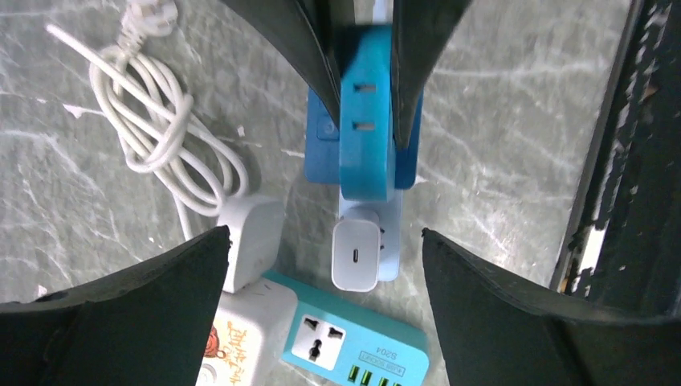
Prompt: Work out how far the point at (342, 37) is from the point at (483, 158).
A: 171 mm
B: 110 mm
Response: A

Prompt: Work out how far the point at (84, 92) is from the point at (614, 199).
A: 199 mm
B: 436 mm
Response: B

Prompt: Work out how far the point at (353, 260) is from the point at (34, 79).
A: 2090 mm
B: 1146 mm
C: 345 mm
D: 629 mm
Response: C

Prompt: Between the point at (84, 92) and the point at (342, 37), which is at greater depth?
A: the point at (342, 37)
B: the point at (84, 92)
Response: B

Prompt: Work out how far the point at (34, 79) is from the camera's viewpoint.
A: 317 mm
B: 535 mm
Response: A

